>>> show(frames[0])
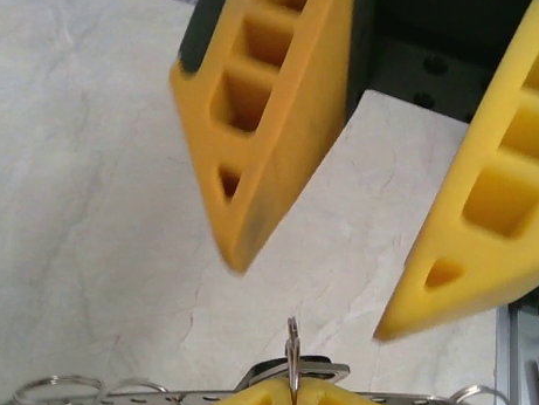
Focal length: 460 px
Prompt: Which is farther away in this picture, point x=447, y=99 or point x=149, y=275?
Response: Looks like point x=149, y=275.

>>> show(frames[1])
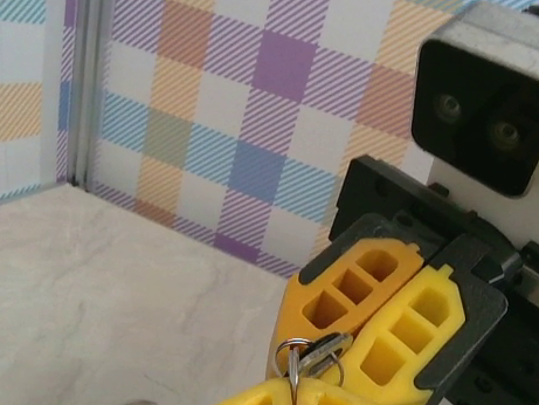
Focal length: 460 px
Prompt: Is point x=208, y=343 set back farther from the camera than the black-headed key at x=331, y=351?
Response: yes

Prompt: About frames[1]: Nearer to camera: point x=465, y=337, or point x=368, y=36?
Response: Point x=465, y=337.

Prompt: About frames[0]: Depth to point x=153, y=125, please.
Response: That's 49.2 cm.

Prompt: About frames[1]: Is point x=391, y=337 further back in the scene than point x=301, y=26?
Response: no

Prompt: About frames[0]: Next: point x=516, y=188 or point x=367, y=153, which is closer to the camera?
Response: I'd say point x=516, y=188.

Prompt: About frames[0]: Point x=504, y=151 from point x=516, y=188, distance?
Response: Just about 0.6 cm.

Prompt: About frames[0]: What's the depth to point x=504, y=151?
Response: 7.3 cm, roughly.

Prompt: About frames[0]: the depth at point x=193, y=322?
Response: 34.7 cm or so.

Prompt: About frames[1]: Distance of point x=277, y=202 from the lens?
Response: It's about 78.2 cm away.

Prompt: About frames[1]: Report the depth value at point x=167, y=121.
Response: 81.9 cm.

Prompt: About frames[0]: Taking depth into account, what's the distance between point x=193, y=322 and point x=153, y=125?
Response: Roughly 23.2 cm in a straight line.

